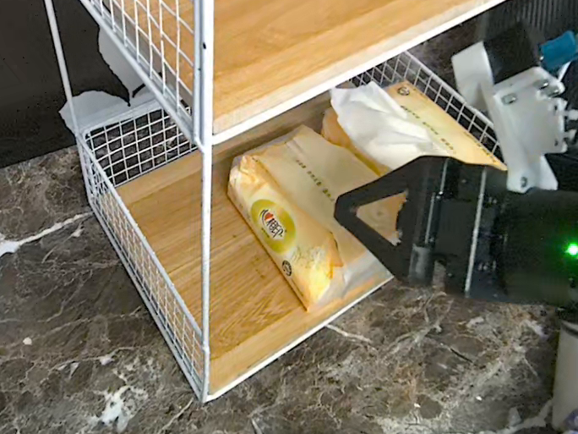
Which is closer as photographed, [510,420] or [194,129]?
[194,129]

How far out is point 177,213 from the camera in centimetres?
47.7

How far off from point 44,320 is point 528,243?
33.5cm

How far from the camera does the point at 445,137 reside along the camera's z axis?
493 mm

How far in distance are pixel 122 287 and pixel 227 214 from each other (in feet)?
0.340

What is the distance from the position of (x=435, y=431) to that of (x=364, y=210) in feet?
0.513

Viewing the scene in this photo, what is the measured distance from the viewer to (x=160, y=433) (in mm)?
389

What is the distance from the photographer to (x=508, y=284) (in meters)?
0.311

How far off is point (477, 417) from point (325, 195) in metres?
0.179

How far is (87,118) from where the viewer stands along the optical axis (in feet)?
1.807

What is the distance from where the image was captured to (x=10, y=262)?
446mm

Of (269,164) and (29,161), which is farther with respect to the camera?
(29,161)

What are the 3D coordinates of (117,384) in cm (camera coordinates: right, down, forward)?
(-12.4, 11.0, 40.3)

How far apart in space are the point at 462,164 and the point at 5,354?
13.19 inches

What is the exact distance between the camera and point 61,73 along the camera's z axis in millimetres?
504

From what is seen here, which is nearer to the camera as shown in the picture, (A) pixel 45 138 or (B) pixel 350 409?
(B) pixel 350 409

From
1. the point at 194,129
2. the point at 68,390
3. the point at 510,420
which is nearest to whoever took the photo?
the point at 194,129

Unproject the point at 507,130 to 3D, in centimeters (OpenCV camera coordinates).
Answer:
(12.1, -4.7, 33.3)

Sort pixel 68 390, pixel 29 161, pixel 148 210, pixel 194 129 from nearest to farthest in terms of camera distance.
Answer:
pixel 194 129
pixel 68 390
pixel 148 210
pixel 29 161

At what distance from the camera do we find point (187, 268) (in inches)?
17.61

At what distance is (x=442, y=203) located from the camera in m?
0.310

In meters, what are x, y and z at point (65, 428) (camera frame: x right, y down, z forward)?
(-0.153, 0.132, 0.382)

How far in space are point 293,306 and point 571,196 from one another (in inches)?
8.25
